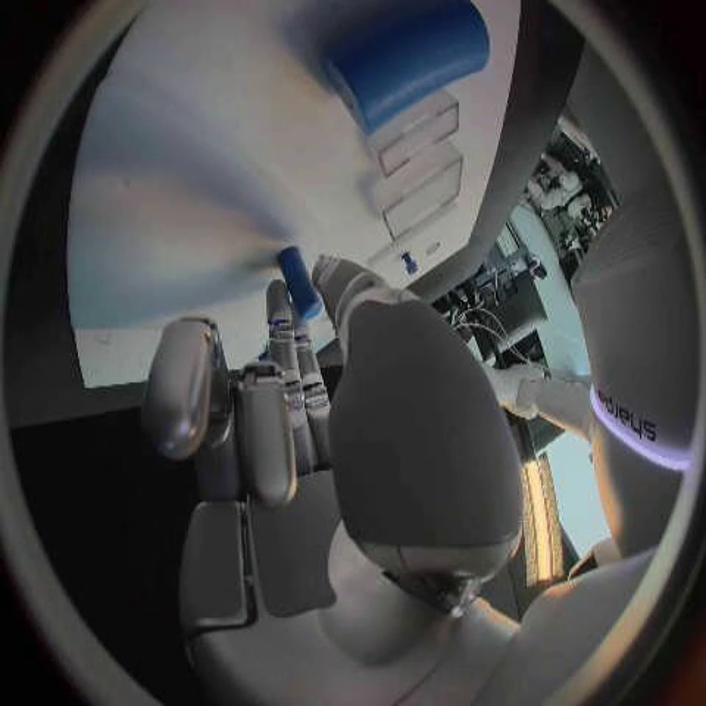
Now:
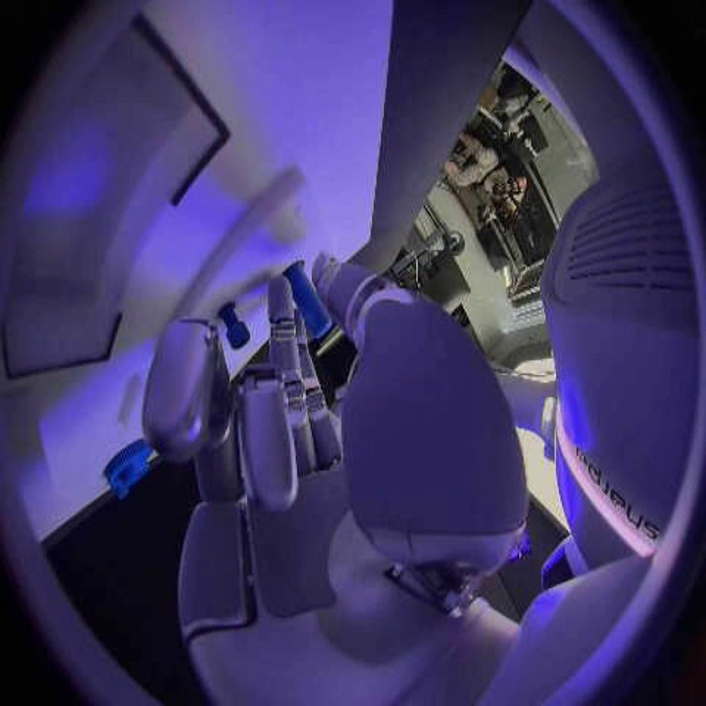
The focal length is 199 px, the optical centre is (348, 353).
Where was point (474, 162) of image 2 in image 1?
[557, 185]
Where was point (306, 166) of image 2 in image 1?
[456, 199]
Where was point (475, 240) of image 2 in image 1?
[558, 267]
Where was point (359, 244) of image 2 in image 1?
[461, 244]
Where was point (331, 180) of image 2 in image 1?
[462, 206]
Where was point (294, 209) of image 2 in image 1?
[447, 216]
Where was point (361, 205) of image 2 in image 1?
[469, 219]
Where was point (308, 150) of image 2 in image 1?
[459, 194]
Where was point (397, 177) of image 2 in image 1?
[489, 205]
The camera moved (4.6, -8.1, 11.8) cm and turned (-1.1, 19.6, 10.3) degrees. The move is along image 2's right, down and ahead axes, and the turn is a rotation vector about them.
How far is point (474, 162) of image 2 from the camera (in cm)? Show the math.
In image 1: (557, 185)
Lens distortion: too large to triangulate
Depth ≈ 152.2 cm
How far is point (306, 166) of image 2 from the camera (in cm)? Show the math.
In image 1: (456, 199)
Lens distortion: too large to triangulate
Depth ≈ 7.2 cm
